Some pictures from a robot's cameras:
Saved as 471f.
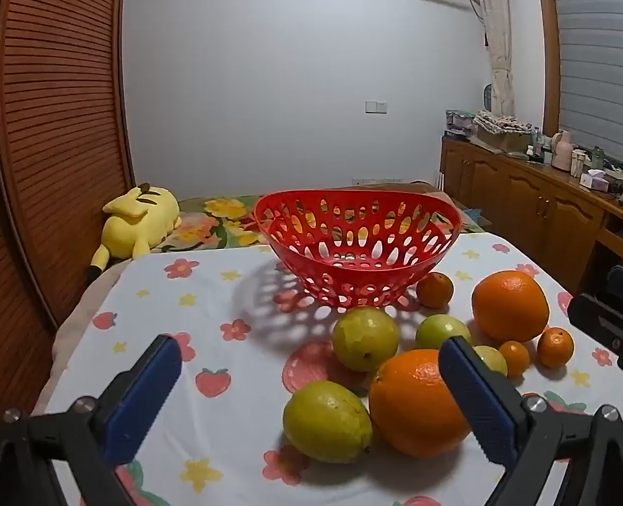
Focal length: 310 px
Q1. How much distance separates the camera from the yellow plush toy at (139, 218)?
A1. 919 mm

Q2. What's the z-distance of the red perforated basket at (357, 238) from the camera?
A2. 470 mm

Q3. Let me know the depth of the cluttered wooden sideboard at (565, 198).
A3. 1138 mm

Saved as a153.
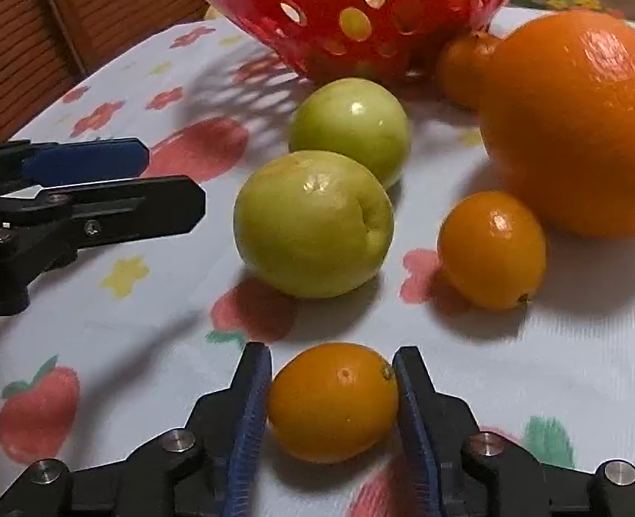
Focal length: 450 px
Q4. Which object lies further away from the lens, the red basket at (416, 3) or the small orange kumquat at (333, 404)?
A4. the red basket

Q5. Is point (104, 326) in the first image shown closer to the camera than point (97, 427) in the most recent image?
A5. no

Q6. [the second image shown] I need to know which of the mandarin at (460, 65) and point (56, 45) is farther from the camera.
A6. point (56, 45)

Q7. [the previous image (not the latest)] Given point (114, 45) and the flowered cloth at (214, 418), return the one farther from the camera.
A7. point (114, 45)

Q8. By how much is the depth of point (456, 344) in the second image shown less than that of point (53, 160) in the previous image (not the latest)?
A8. 476 mm

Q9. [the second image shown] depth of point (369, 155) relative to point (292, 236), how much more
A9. 31 mm

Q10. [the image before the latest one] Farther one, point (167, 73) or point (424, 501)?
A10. point (167, 73)

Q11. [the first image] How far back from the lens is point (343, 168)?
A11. 2294 mm

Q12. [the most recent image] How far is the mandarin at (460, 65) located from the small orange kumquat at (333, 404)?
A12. 180 mm

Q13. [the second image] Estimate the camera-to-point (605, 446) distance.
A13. 102 mm

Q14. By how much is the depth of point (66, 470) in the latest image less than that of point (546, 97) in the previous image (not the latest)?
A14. 1354 mm

